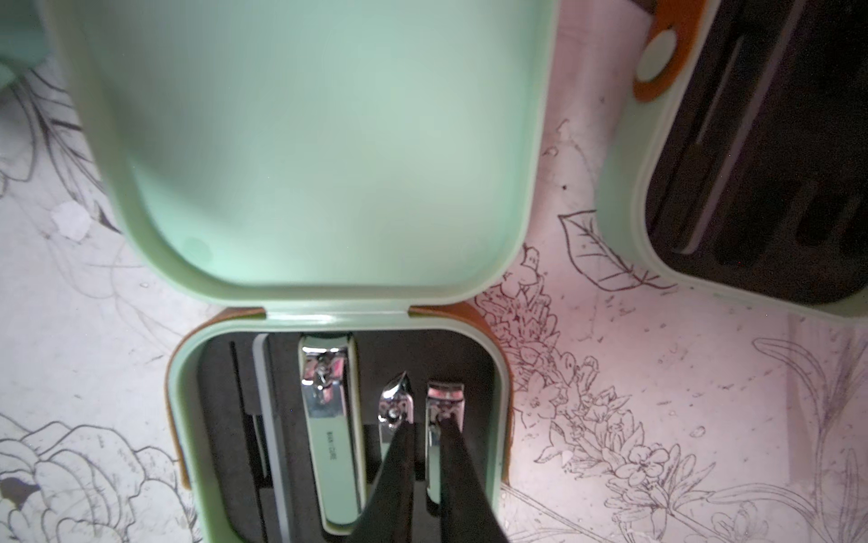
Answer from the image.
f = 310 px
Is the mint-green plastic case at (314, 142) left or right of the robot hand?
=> Left, no doubt.
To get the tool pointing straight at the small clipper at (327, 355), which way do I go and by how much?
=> 3.3 centimeters to the left and 2.0 centimeters up.
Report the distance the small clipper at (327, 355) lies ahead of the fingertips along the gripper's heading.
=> 1.3 centimeters.
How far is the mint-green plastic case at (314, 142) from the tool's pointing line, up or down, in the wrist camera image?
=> Just 7.9 centimeters up.
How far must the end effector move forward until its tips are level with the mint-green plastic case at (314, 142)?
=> 2.0 centimeters.
